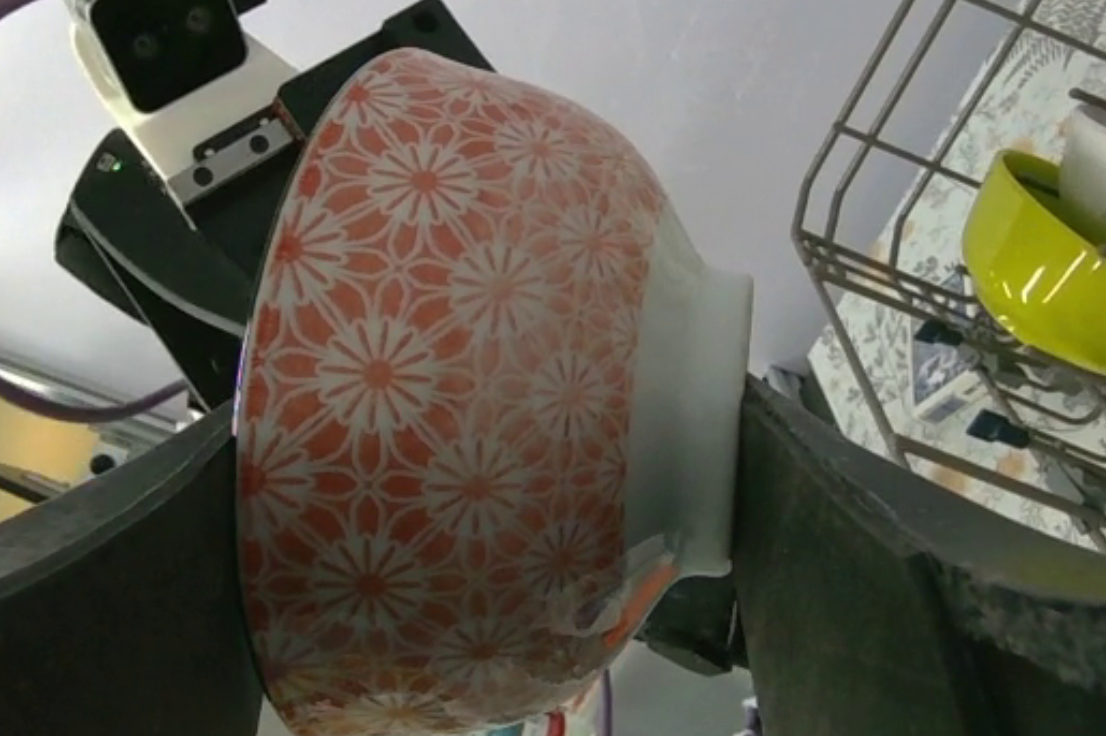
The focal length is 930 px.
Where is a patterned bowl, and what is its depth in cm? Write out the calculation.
Position in the image: (501, 331)
Edges: (240, 386), (734, 430)
Size in pixels = sqrt((734 - 240)**2 + (430 - 386)**2) = 496 px
Real size ~ 6.2 cm
Depth = focal length * real size / size in pixels = 930 * 6.2 / 496 = 11.6 cm
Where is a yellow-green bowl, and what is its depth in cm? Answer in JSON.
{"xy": [1070, 301], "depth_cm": 33.7}
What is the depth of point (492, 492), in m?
0.104
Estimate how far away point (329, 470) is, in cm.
10.4
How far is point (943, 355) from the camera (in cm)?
58.4
